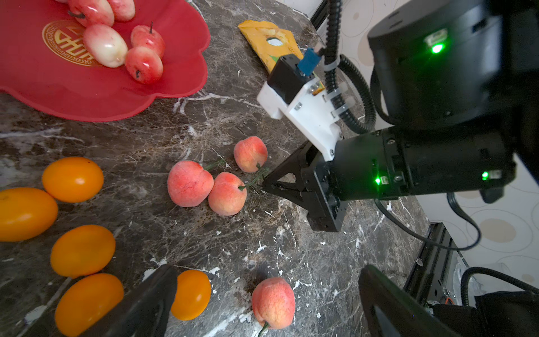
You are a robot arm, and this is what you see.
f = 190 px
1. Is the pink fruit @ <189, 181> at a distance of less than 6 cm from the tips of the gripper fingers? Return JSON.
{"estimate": false}
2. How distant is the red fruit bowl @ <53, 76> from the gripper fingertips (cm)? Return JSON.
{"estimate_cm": 25.6}
